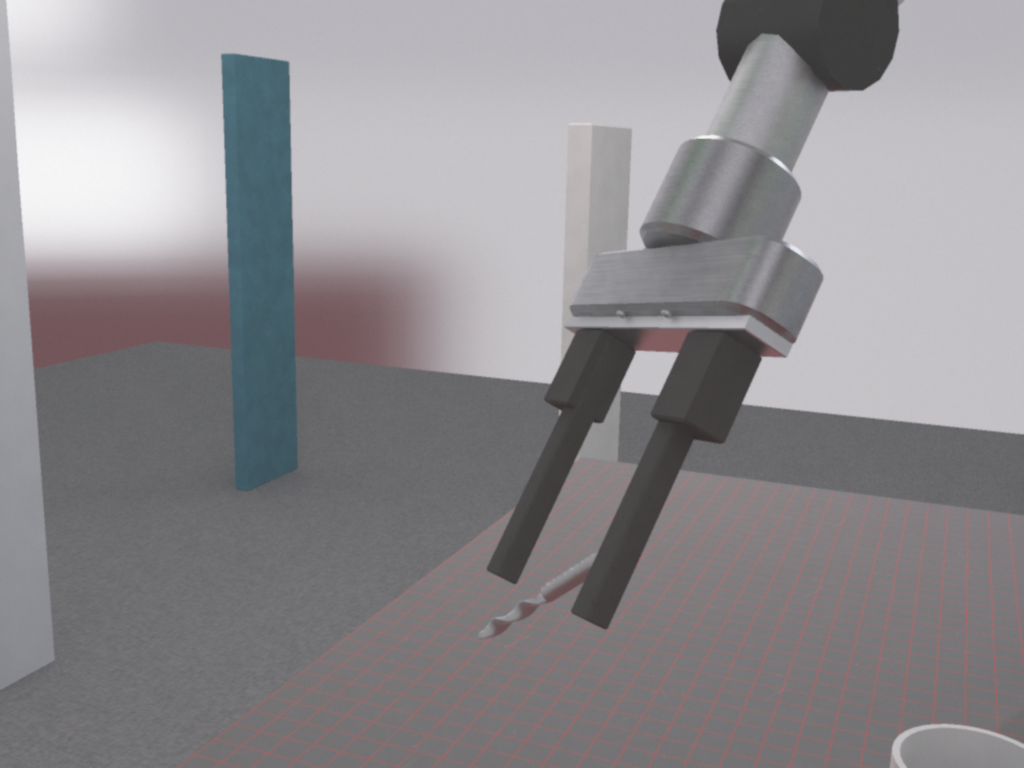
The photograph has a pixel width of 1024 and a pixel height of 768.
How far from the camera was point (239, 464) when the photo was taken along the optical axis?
3.688 meters

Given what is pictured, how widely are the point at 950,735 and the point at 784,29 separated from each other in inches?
12.56

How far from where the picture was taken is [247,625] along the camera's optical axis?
267.4 centimetres

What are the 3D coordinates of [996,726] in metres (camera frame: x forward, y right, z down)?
(0.647, 0.288, 0.203)

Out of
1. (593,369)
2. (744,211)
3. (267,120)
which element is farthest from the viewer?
(267,120)

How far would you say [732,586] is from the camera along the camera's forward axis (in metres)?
0.847

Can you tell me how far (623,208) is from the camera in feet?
7.493

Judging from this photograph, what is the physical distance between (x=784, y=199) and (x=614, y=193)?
1.807 meters

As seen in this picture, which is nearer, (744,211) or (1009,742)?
(744,211)

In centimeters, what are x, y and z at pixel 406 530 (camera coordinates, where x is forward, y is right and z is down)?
(335.9, -32.5, 45.2)

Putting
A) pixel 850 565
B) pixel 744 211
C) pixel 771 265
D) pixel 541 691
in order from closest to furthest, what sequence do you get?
pixel 771 265 < pixel 744 211 < pixel 541 691 < pixel 850 565

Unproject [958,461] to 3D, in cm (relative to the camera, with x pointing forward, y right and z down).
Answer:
(425.8, 174.6, 30.3)

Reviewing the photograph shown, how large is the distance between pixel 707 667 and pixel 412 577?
234.2 cm

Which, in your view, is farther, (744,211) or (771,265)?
(744,211)

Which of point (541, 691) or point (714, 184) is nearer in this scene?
point (714, 184)

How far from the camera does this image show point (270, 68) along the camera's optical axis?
3575 mm

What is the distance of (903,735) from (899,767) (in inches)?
1.09

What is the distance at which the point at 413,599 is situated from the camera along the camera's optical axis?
810 mm

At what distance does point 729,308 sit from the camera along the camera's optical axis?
0.391 m

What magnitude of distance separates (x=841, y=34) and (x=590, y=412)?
0.187m

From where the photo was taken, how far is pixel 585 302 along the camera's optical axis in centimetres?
48.4

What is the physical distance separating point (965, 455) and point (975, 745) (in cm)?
417.9

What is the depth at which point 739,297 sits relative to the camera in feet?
1.273
